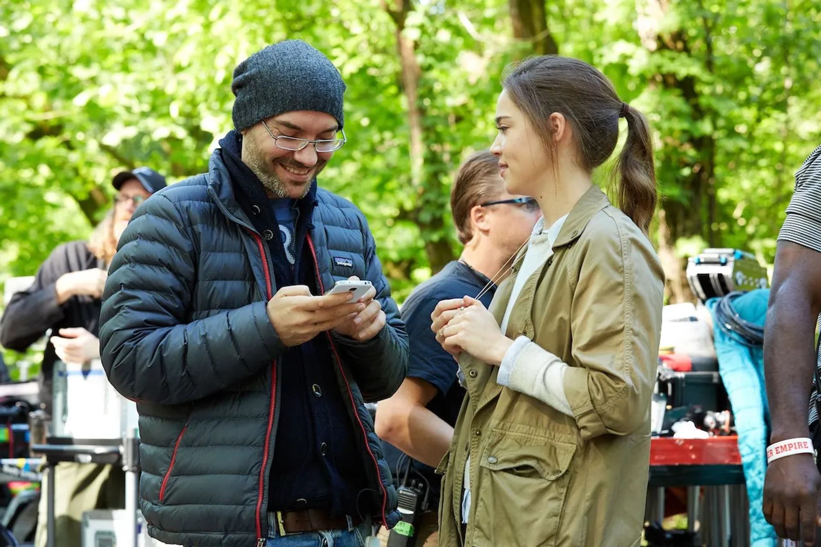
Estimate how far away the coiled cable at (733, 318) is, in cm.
910.2
